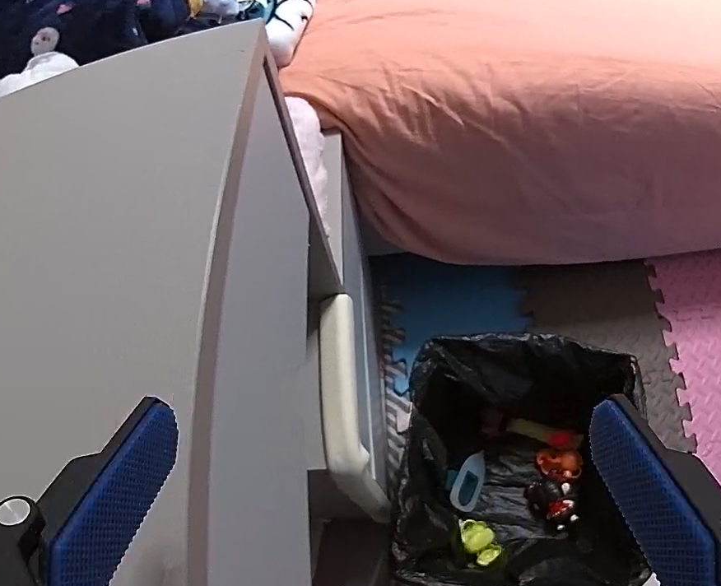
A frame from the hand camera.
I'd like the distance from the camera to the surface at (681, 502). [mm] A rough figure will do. Somewhere near 69mm.
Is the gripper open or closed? The gripper is open.
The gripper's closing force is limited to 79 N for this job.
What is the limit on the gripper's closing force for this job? The closing force is limited to 79 N.
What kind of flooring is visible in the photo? Interlocking foam mats
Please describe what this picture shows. A gripper with two blue-padded fingers is positioned near a grey piece of furniture and a black-lined bin holding small colourful items, with a bed covered in orange-pink fabric behind.
